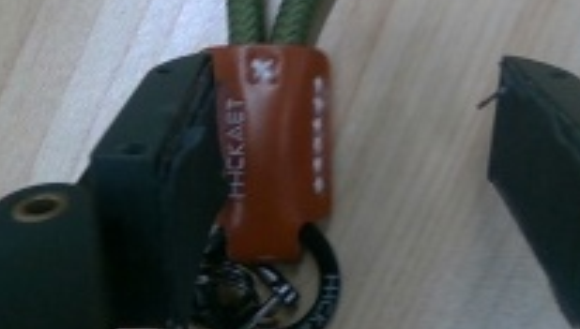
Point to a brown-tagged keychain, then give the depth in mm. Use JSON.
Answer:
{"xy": [274, 147], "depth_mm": 110}

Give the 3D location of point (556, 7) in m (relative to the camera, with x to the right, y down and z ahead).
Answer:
(0.053, -0.032, 0.118)

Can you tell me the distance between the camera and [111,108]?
123mm

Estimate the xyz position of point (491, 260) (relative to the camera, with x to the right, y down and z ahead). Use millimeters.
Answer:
(40, 19, 121)

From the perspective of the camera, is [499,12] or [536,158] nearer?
[536,158]

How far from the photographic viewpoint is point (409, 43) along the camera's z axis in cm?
11.9

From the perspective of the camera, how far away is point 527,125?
89 mm

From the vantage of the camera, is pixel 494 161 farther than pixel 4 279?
Yes

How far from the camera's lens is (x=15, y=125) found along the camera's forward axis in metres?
0.124

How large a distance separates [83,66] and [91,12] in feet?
0.036

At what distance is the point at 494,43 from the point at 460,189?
30mm

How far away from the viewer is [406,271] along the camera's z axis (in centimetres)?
12.2

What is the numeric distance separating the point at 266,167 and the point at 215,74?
0.019 metres

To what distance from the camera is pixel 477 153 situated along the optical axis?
120 mm

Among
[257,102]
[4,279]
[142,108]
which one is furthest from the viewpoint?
[257,102]

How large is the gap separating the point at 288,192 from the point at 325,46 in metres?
0.031

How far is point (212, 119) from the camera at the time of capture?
101 millimetres

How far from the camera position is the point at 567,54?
118 millimetres
